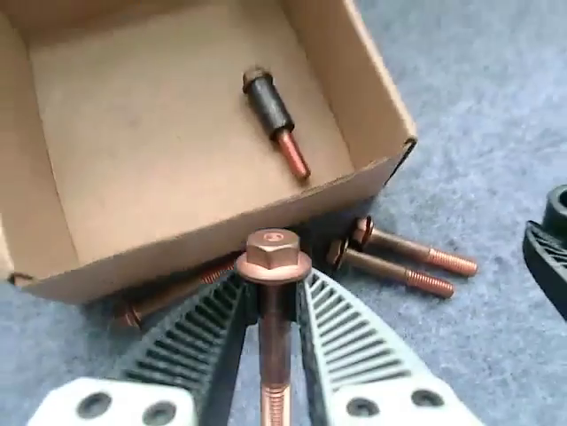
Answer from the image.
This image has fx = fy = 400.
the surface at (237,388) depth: 20.0 cm
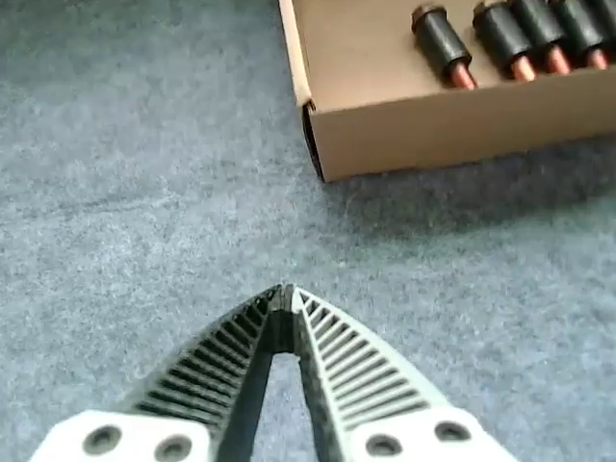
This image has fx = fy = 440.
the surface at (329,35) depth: 23.0 cm
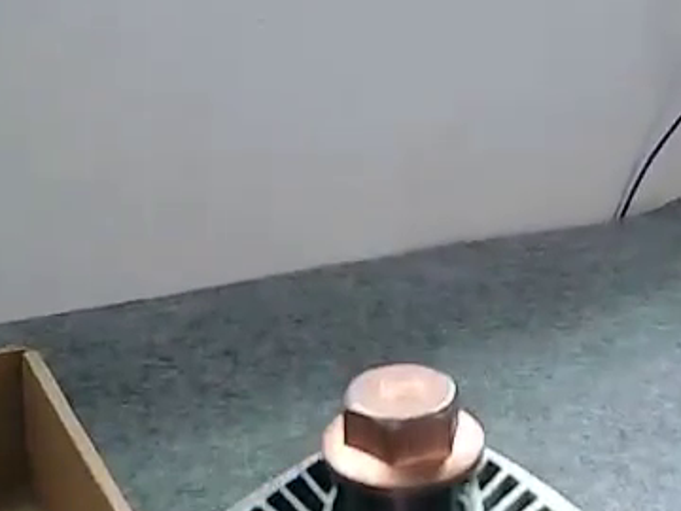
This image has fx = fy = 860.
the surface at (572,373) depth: 44.7 cm
